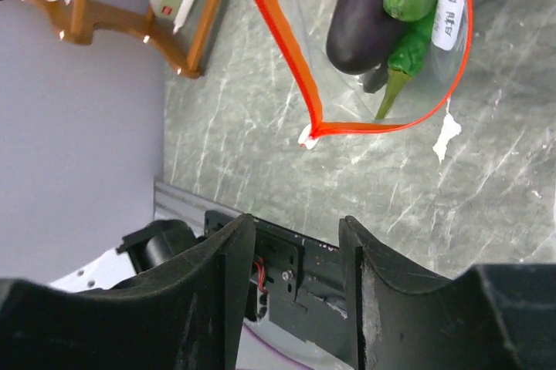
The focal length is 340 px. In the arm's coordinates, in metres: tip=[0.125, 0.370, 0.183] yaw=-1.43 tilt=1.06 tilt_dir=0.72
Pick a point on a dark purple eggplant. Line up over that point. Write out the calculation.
Dark purple eggplant: at (364, 32)
Going straight down, the gripper lands at: (449, 198)
Offset right in the picture ~ -0.019 m
Offset up in the picture ~ 0.112 m
Picture right, in the arm's axes = (cos(yaw), sin(yaw)) = (cos(-1.43), sin(-1.43)) = (0.140, -0.990)
Picture up, in the arm's axes = (-sin(yaw), cos(yaw)) = (0.990, 0.140)
Move = offset right * picture right + offset up * picture up = -0.019 * (0.140, -0.990) + 0.112 * (0.990, 0.140) = (0.108, 0.034) m
Target = tip + move = (0.125, 0.370) + (0.108, 0.034) = (0.233, 0.404) m
Distance to move = sqrt(0.108**2 + 0.034**2) = 0.113 m
Lined up before moving (within 0.02 m)? 0.113 >= 0.02, so no
